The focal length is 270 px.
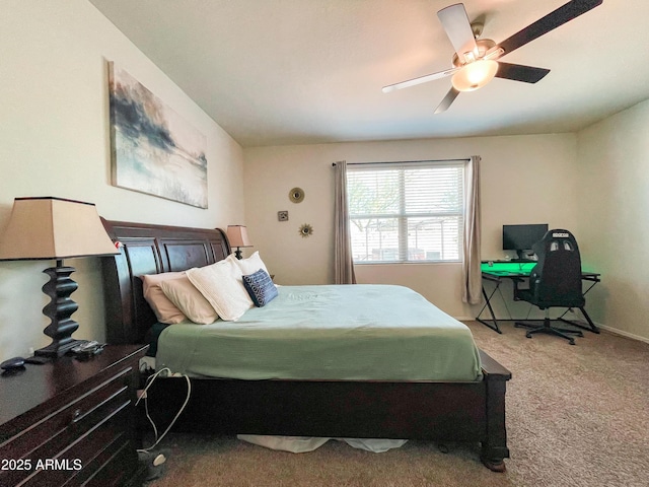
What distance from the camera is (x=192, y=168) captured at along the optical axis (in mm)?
2570

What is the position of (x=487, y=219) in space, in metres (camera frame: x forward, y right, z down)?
(3.84, 2.34, -0.34)

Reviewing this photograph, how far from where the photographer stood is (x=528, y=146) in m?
3.79

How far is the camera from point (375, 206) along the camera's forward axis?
401 centimetres

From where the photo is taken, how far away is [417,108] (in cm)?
292

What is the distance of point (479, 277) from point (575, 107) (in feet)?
7.24

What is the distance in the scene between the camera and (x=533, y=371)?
2334 millimetres

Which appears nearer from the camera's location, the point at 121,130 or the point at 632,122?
the point at 121,130

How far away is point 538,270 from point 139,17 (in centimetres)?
419

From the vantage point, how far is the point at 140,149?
6.18 feet

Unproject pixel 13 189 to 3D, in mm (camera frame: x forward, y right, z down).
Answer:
(1171, -1361, -238)

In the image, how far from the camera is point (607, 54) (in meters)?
2.07

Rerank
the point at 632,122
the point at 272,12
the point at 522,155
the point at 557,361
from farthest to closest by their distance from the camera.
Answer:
the point at 522,155
the point at 632,122
the point at 557,361
the point at 272,12

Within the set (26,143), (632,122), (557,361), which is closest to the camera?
(26,143)

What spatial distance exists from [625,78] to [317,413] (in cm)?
378

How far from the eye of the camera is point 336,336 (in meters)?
1.43

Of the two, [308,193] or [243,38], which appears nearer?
[243,38]

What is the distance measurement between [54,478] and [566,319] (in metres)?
5.15

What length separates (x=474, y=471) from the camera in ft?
4.38

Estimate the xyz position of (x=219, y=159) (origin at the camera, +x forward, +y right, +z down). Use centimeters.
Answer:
(326, -128, -102)

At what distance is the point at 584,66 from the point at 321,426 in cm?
337

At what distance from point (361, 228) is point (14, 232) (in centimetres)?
350

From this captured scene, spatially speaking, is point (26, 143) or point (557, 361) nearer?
point (26, 143)
